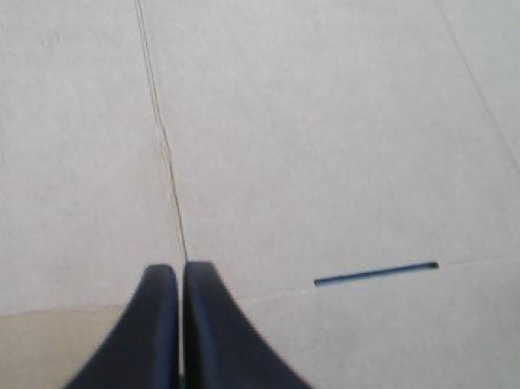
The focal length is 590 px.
| distance, fingertips to the board at 310,75 (centimetres) | 22.4 |
